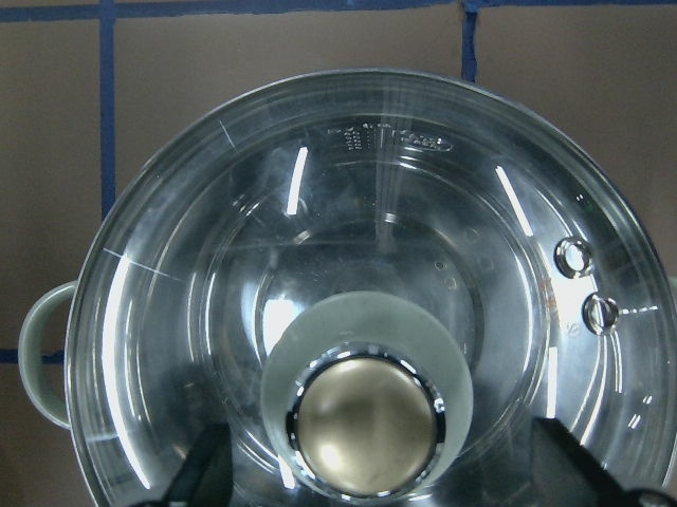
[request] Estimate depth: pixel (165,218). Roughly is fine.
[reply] about 21 centimeters
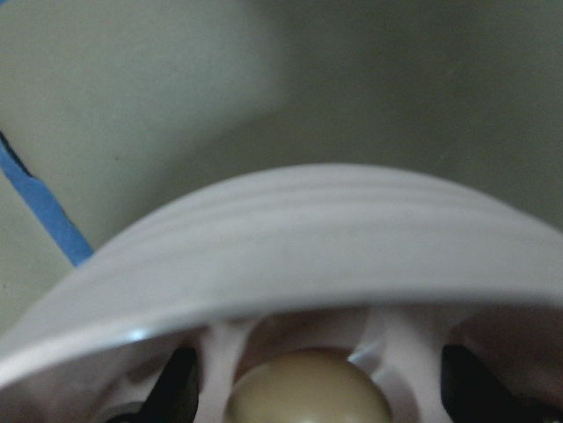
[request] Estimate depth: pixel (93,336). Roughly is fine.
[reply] about 12 centimeters
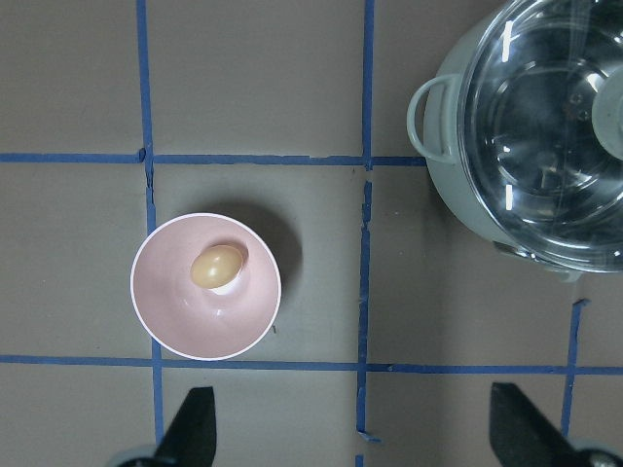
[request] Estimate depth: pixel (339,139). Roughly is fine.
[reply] about 49 centimeters
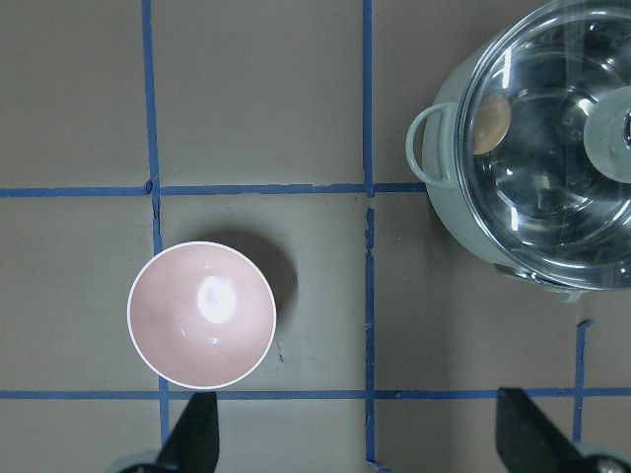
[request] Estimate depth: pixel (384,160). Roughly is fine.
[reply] about 50 centimeters
